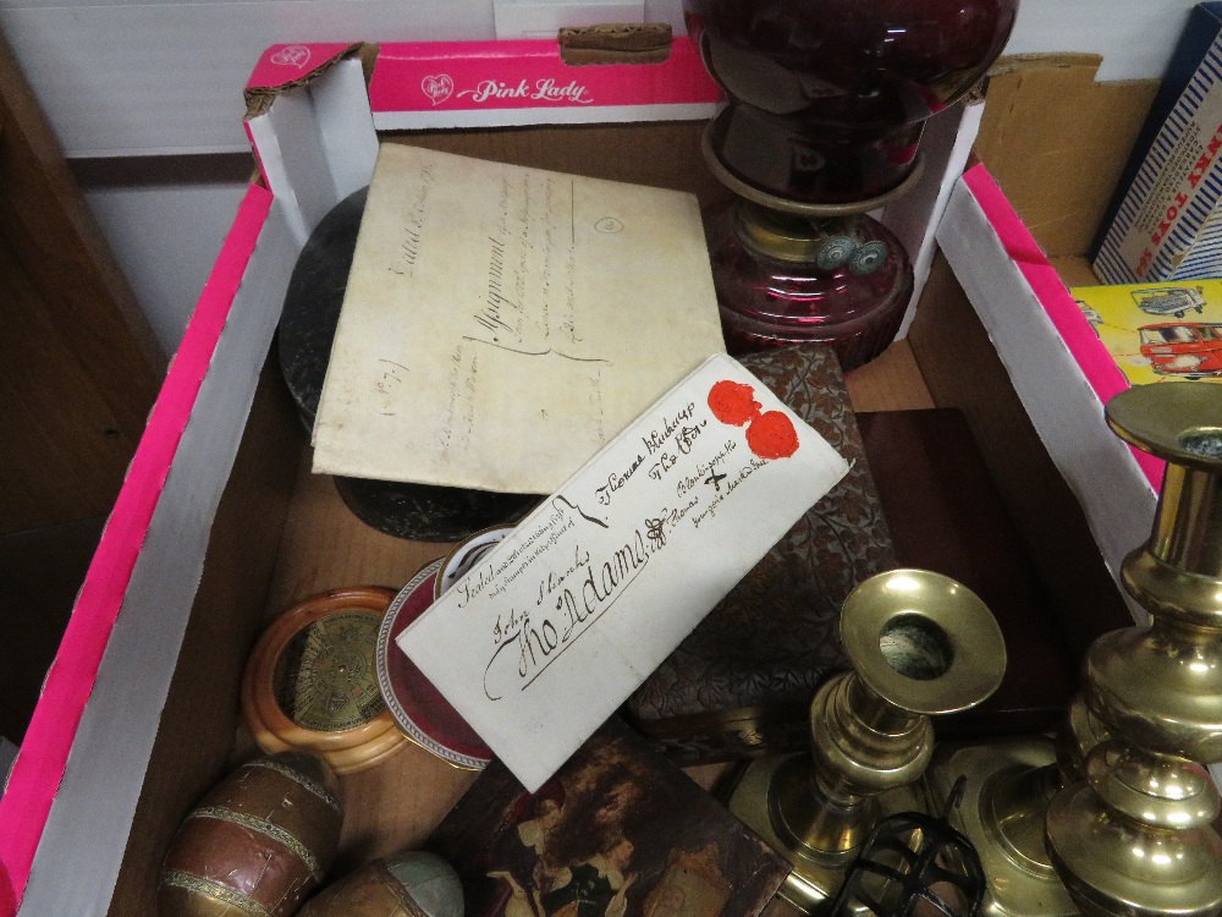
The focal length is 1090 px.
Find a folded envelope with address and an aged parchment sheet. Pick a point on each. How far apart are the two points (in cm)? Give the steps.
Folded envelope with address: pixel (618, 564), depth: about 53.7 cm
Aged parchment sheet: pixel (508, 323), depth: about 60.1 cm
Gap across the image: about 14.0 cm
Depth gap = 60.1 - 53.7 = 6.4 cm
Straight-line distance = sqrt(gap across the image^2 + depth gap^2) = sqrt(14.0^2 + 6.4^2) = 15.4 cm
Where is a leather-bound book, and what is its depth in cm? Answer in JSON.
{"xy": [775, 600], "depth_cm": 54.7}
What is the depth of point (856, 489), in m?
0.59
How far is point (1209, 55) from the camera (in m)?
0.76
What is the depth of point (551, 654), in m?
0.51
